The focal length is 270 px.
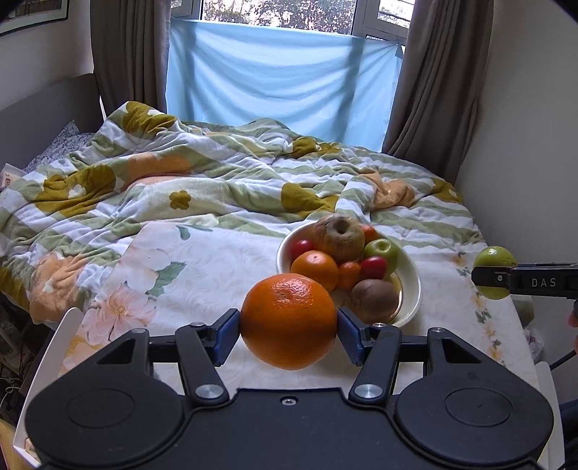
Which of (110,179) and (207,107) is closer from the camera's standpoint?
(110,179)

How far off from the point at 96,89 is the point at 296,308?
1.76 m

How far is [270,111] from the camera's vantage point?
1.38 metres

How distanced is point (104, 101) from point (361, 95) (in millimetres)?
1505

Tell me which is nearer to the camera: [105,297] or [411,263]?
[105,297]

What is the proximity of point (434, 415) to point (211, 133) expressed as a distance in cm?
115.1

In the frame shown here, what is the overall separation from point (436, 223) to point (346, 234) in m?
0.66

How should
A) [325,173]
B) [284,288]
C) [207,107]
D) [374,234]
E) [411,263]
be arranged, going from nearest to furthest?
[284,288] → [411,263] → [374,234] → [325,173] → [207,107]

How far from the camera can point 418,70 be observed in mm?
998

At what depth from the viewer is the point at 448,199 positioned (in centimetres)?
98.9

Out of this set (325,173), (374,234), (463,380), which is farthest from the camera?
(325,173)

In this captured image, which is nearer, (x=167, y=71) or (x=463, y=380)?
(x=463, y=380)

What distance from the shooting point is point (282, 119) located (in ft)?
4.63

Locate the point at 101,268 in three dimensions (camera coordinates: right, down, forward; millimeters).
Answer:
(-453, 39, 537)

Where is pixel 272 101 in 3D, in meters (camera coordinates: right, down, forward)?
(-0.092, -0.846, 1.347)

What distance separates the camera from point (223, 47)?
44.59 inches

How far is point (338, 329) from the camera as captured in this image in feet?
0.44

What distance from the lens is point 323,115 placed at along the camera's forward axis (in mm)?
1387

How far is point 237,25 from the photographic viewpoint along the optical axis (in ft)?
3.43

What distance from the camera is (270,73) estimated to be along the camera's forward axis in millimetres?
1242

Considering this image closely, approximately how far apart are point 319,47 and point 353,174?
80.1 centimetres

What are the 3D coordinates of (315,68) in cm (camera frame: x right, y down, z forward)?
(14.4, -99.2, 120.9)

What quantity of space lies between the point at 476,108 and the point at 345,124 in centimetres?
76.2
